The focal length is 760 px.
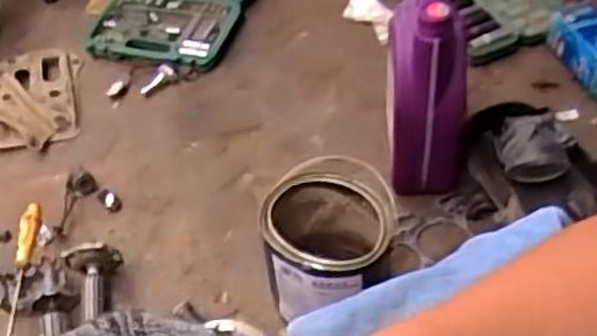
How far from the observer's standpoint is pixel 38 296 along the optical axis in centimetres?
96.9

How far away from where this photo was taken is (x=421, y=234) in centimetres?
105.2

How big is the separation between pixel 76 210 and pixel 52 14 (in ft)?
1.540

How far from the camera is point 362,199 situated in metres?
0.938

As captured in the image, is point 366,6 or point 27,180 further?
point 366,6

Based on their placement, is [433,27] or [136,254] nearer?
[433,27]

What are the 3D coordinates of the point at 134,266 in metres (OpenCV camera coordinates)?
(-0.226, 0.136, 1.041)

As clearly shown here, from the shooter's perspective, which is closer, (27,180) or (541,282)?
(541,282)

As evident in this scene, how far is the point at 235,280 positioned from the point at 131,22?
22.99 inches

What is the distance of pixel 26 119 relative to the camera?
1.213 metres

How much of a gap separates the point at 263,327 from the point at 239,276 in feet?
0.248

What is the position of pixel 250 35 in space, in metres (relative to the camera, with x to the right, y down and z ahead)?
(-0.083, -0.230, 1.357)

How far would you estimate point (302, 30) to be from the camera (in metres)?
1.363

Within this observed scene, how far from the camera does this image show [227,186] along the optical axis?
113.2 cm

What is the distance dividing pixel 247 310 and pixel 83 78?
529 mm

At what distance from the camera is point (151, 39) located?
1.345 metres

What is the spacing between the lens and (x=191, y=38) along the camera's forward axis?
1.344 meters

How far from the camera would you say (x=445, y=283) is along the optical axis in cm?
44.2

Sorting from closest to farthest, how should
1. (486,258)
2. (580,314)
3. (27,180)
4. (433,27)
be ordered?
(580,314) → (486,258) → (433,27) → (27,180)

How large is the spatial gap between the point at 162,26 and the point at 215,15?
96 mm

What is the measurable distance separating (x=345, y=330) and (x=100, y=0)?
1034 mm

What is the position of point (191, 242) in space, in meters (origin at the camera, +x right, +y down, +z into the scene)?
(-0.150, 0.105, 1.061)

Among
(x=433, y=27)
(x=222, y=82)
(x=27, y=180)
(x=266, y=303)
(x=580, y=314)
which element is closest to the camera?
(x=580, y=314)
